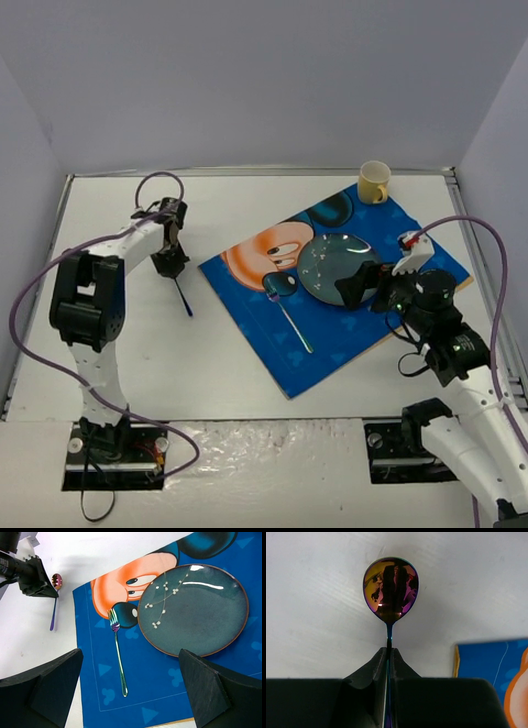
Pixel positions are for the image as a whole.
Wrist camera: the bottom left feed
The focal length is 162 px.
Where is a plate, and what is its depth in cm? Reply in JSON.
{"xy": [192, 609], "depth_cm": 34.2}
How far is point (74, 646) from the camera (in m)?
0.433
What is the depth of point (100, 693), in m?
0.359
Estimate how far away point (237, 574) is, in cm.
33.8
